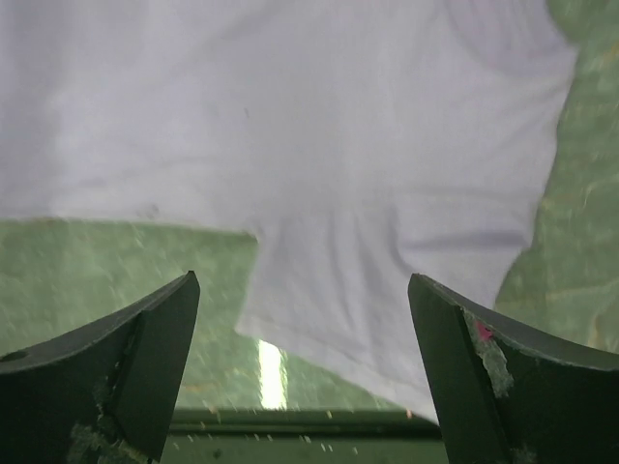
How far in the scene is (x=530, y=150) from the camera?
0.301 metres

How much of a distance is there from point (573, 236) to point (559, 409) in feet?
0.918

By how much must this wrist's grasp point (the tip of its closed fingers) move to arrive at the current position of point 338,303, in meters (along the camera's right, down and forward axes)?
(0.028, 0.038, 0.167)

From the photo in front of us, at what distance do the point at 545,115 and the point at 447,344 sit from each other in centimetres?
27.4

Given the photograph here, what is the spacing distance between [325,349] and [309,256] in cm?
7.8

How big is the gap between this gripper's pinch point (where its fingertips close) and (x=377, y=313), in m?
0.177

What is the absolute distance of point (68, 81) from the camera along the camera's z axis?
15.51 inches

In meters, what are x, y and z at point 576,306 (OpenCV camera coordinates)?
(0.204, 0.056, 0.283)

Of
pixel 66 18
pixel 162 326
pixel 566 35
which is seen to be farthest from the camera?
pixel 66 18

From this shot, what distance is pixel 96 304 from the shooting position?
1.184 ft

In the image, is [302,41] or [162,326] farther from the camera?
[302,41]

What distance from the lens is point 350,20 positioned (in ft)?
1.117

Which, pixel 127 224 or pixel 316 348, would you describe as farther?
pixel 127 224

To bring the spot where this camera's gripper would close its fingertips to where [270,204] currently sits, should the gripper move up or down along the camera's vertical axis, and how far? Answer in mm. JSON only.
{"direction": "up", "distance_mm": 46}

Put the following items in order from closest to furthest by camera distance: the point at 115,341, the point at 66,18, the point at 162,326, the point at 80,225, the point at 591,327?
the point at 115,341 → the point at 162,326 → the point at 591,327 → the point at 80,225 → the point at 66,18

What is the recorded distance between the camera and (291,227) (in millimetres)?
330

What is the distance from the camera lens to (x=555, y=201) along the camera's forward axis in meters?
0.293

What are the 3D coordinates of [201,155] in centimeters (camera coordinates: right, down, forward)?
(-9.9, -7.3, 35.4)

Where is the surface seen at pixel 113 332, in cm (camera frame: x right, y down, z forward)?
(-4.7, 2.4, 9.0)

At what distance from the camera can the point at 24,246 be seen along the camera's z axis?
0.384m

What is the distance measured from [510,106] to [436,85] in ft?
0.202

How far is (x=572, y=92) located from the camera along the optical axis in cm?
30.0

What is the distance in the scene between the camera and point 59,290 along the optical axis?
1.215 feet

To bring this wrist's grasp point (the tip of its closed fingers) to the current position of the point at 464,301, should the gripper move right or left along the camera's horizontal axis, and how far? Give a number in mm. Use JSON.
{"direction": "right", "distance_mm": 49}

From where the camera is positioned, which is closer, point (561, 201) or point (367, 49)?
point (561, 201)

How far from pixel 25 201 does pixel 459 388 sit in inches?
17.60

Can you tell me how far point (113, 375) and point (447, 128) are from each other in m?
0.303
